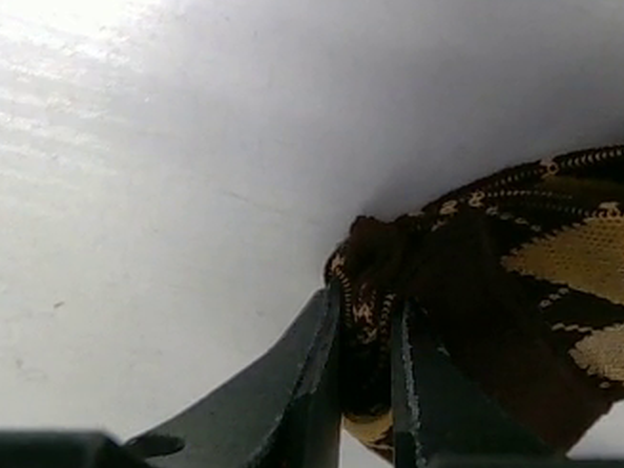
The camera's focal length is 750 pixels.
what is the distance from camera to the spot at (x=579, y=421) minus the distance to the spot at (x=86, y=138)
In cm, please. 2.8 centimeters.
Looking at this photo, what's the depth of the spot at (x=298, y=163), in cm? 14.6 centimeters.
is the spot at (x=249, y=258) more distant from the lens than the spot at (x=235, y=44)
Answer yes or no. Yes.
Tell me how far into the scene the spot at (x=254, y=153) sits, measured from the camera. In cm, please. 14.4 centimeters.
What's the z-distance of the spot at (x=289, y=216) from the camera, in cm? 15.4 centimeters.
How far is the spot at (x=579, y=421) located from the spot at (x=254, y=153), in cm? 9.8 centimeters.
